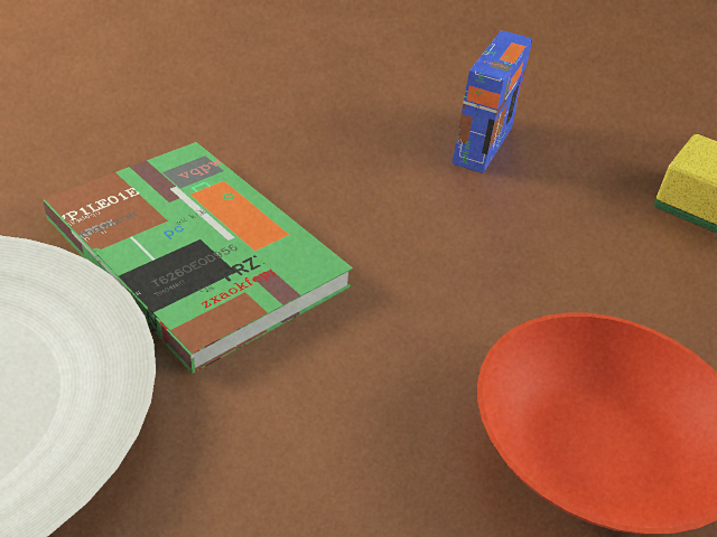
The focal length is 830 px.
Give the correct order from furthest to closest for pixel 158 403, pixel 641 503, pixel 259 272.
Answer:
pixel 259 272, pixel 158 403, pixel 641 503

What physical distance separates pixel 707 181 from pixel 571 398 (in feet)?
0.742

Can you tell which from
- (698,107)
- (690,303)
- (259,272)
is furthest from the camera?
(698,107)

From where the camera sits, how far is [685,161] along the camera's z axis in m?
0.621

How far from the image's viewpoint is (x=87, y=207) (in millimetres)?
559

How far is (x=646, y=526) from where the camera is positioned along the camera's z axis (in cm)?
40.4

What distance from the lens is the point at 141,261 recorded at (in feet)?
1.716

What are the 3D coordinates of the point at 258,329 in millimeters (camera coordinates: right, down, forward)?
(-61, 37, 504)

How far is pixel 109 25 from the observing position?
79.4 centimetres

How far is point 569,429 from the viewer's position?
46.6cm

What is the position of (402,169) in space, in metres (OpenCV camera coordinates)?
(0.035, -0.078, 0.652)

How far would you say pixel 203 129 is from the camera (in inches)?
26.46

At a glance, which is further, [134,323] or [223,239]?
[223,239]

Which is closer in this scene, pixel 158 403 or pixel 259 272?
pixel 158 403

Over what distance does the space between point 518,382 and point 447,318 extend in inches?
2.85

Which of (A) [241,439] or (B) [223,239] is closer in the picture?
(A) [241,439]

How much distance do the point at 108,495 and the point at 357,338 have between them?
172mm

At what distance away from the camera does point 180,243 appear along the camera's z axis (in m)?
0.539

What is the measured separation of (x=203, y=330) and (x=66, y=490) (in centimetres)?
12.1

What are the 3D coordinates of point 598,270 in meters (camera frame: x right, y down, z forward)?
(0.168, 0.001, 0.579)

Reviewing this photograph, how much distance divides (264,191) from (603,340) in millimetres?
266

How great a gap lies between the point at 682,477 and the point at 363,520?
173mm

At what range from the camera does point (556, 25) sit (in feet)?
2.869
